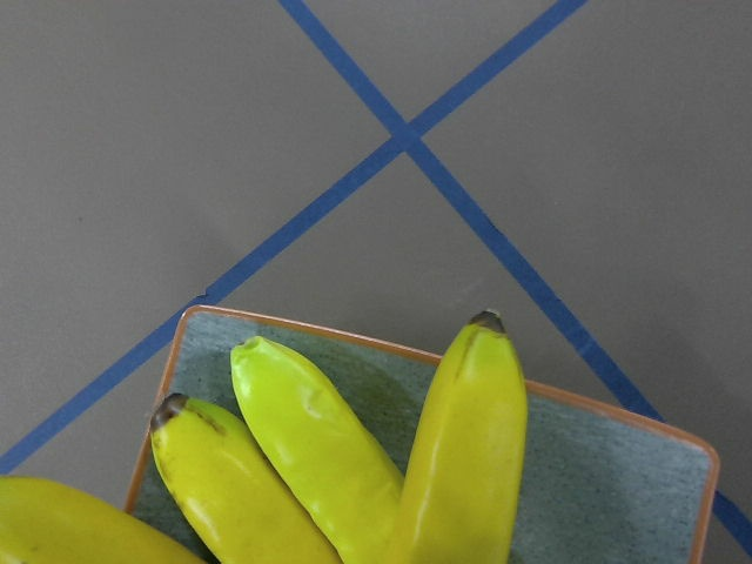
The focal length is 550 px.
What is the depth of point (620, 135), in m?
0.27
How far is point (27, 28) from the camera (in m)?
0.32
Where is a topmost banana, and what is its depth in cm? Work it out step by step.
Position in the image: (458, 505)
Edge pixels: (416, 432), (522, 458)
Span in the image = sqrt((522 - 416)^2 + (458 - 432)^2) = 109 px
Actual span: about 3.3 cm
Depth = focal length * actual span / span in the image = 550 * 3.3 / 109 = 16.7 cm
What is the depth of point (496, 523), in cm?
15.8
